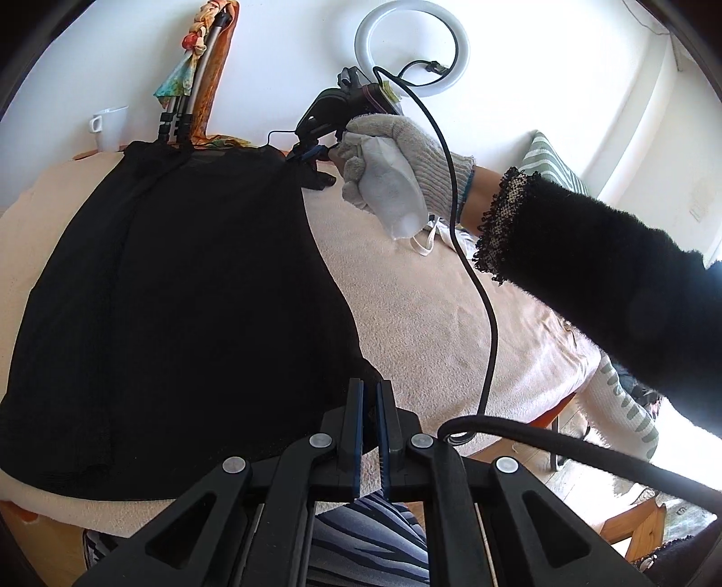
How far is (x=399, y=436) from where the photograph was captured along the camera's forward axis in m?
0.08

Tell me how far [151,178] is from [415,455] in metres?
0.41

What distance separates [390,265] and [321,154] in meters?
0.17

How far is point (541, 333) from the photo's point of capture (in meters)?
0.37

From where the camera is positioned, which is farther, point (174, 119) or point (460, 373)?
point (174, 119)

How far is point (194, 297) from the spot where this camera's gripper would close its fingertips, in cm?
14.5

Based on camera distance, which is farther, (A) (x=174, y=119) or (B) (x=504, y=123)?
(B) (x=504, y=123)

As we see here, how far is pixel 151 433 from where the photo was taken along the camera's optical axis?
112 mm

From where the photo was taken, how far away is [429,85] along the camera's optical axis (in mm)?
440

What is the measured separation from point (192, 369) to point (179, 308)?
50 millimetres

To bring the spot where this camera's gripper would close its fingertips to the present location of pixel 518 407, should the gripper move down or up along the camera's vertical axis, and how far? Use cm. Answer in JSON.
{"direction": "down", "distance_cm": 6.1}

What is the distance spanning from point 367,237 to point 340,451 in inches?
12.06

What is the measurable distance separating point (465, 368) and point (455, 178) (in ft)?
0.56

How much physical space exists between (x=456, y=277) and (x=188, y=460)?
0.36m

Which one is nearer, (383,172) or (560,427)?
(383,172)

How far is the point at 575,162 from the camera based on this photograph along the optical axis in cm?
79.8

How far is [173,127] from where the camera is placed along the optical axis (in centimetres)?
35.2

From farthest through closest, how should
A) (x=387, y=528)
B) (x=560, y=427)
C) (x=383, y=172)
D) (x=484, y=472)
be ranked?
(x=560, y=427) → (x=383, y=172) → (x=387, y=528) → (x=484, y=472)

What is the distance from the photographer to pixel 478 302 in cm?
34.5

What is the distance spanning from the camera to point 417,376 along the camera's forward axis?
215 mm

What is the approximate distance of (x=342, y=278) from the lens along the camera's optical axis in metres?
0.27

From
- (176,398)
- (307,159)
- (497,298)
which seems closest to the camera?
(176,398)

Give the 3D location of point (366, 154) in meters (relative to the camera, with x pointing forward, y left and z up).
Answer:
(0.215, -0.002, 0.139)

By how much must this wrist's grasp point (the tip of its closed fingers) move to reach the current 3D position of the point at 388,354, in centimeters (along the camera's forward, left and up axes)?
(9.1, -2.0, 0.1)

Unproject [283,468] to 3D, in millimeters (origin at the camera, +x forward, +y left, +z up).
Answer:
(66, 22, -43)

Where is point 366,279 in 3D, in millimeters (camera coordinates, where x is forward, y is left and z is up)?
(282, -2, 34)

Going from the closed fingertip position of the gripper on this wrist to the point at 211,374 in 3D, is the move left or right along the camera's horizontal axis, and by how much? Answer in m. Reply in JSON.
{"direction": "left", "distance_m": 0.096}
